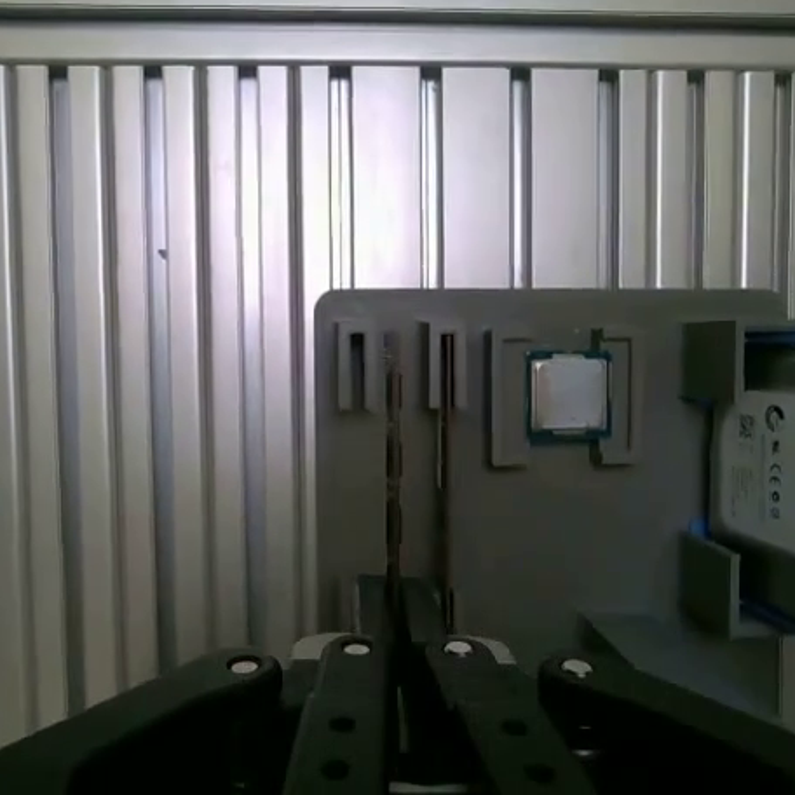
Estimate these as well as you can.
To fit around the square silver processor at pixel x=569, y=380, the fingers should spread 0.033 m.
